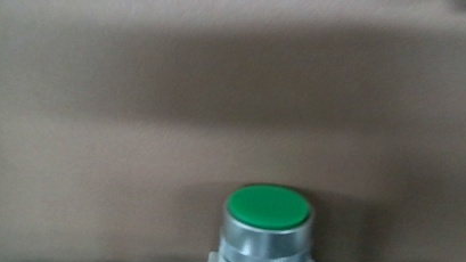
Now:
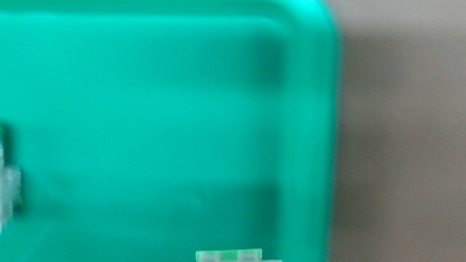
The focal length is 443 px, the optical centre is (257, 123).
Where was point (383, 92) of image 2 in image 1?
out of view
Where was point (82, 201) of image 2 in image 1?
out of view
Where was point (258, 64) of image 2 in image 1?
out of view
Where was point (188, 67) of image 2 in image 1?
out of view
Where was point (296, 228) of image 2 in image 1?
out of view
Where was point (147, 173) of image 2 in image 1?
out of view
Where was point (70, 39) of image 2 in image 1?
out of view
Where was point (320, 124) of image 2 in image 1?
out of view
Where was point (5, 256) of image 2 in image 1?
out of view
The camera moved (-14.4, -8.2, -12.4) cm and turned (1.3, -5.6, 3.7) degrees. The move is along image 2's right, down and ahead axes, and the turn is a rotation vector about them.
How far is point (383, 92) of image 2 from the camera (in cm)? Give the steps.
In image 1: out of view, so can't triangulate
Depth by eye ≈ 23.7 cm
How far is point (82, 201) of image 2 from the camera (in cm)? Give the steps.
In image 1: out of view, so can't triangulate
Depth by eye ≈ 27.2 cm
